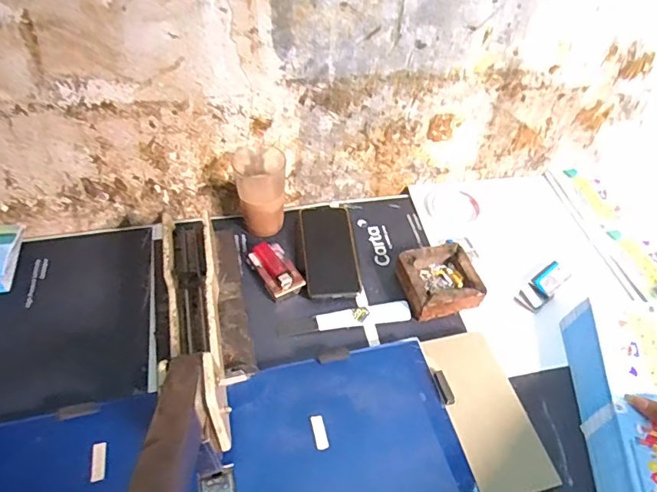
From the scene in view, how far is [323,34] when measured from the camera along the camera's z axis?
62.8 cm

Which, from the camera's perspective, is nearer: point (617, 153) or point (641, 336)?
point (641, 336)

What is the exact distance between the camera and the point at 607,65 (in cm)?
74.1

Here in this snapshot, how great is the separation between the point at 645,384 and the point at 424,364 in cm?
25.9

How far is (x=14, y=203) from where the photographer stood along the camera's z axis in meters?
0.729

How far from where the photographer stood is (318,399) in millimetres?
541

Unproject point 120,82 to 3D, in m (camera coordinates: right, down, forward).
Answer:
(-0.261, -0.204, 0.629)

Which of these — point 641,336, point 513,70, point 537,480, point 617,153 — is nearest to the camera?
point 537,480

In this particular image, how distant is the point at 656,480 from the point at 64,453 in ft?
2.047

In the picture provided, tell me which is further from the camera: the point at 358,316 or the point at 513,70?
the point at 513,70

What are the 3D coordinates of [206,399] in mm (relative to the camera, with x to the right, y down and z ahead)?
(-105, 134, 408)

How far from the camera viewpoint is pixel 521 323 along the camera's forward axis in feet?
2.155

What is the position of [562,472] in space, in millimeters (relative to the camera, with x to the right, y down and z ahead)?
(269, 260, 515)

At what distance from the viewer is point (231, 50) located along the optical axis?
24.66 inches

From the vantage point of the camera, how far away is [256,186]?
2.322 feet

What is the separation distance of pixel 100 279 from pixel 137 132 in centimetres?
21.4

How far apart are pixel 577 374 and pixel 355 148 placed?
458 millimetres

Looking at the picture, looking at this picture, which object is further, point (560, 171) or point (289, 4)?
point (560, 171)

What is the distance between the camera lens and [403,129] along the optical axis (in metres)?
0.755

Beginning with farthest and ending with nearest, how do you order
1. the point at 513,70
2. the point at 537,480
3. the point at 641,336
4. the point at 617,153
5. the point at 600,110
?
the point at 617,153 > the point at 600,110 > the point at 513,70 > the point at 641,336 > the point at 537,480

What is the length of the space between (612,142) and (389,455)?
720mm

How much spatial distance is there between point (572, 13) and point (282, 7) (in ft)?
1.323

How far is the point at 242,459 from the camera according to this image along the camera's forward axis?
500 millimetres
